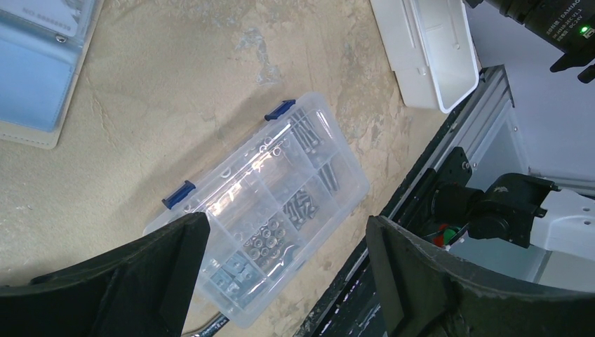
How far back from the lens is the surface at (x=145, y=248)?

9.5 centimeters.

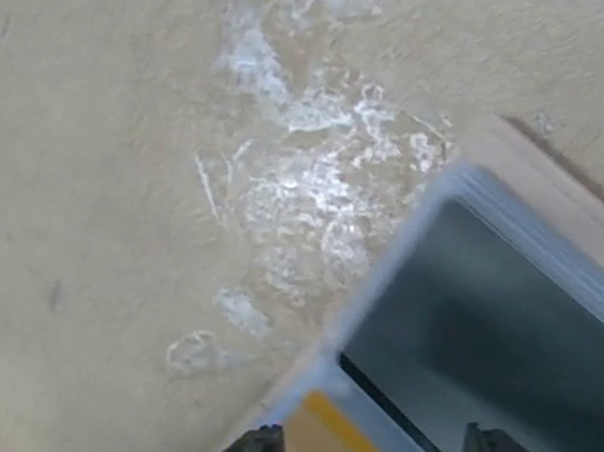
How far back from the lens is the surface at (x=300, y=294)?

21.1 centimeters.

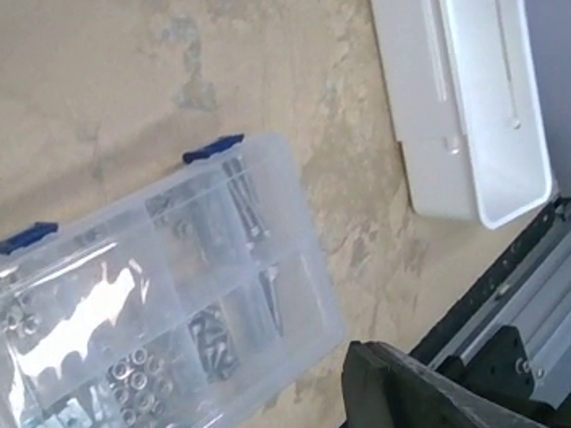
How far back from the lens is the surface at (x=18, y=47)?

33.0 centimeters.

